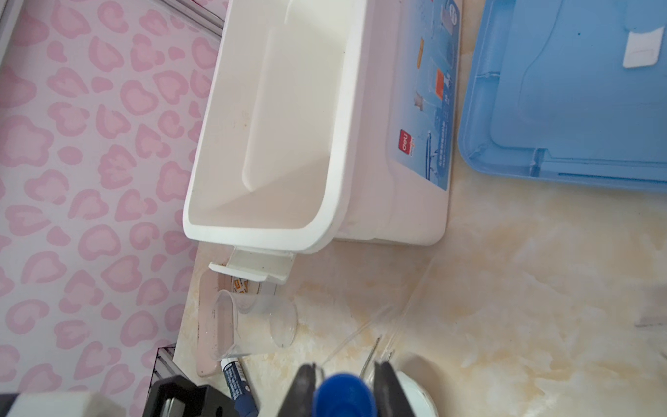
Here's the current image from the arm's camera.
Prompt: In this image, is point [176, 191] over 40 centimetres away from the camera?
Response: yes

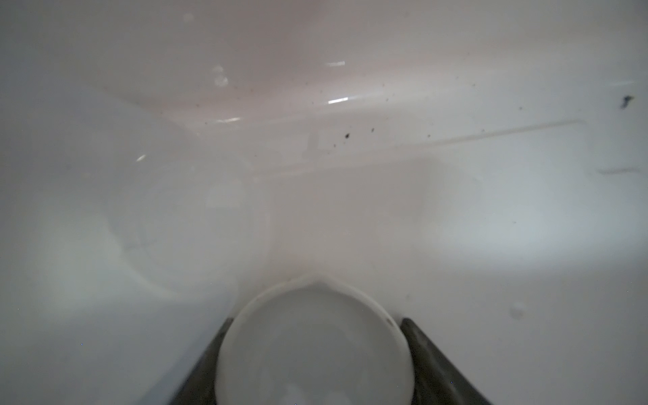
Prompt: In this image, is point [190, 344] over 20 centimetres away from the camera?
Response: no

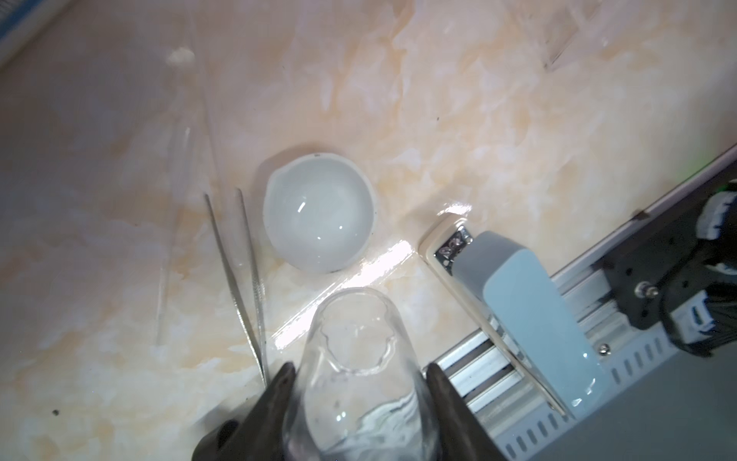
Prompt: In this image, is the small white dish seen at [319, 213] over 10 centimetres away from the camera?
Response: yes

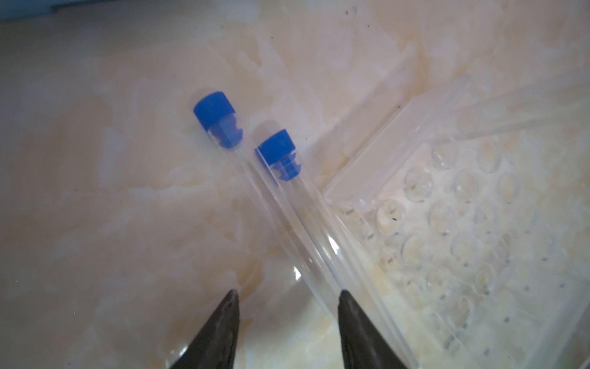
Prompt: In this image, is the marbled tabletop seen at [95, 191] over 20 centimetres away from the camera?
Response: no

